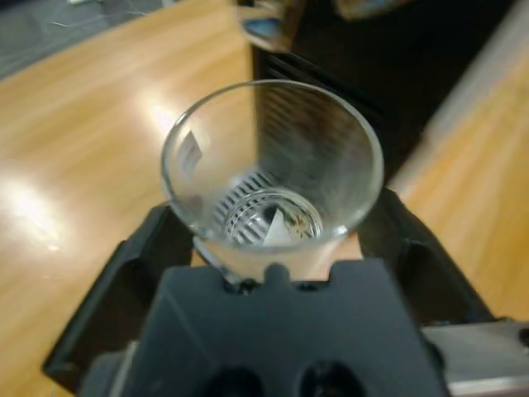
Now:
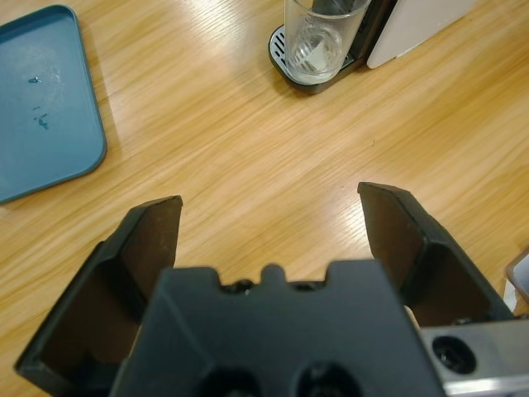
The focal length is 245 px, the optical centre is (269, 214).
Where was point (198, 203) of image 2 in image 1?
out of view
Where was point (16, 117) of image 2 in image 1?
out of view
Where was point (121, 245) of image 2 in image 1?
on the gripper
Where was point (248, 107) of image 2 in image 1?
hidden
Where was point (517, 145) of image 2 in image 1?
out of view
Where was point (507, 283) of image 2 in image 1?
out of view
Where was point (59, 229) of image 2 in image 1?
out of view
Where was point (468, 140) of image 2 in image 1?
out of view
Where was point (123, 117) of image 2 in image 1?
out of view
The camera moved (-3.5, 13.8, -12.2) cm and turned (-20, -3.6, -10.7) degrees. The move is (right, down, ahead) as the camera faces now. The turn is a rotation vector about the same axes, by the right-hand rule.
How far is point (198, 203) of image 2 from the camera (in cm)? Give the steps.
Match in image 1: out of view, so can't triangulate
Estimated depth: about 27.4 cm
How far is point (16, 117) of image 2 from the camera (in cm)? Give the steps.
Match in image 1: out of view, so can't triangulate
Estimated depth: about 28.4 cm
